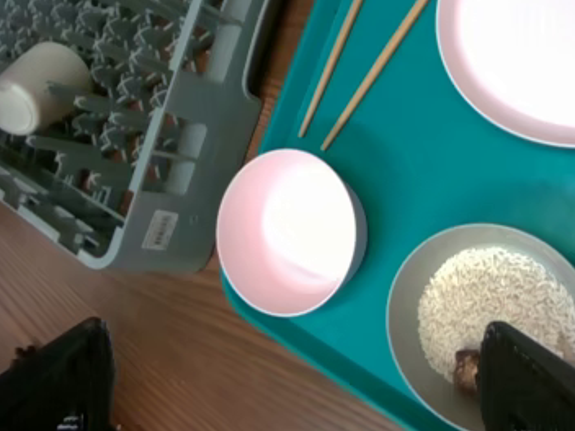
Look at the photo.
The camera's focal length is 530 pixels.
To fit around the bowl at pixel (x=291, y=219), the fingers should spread 5 inches.
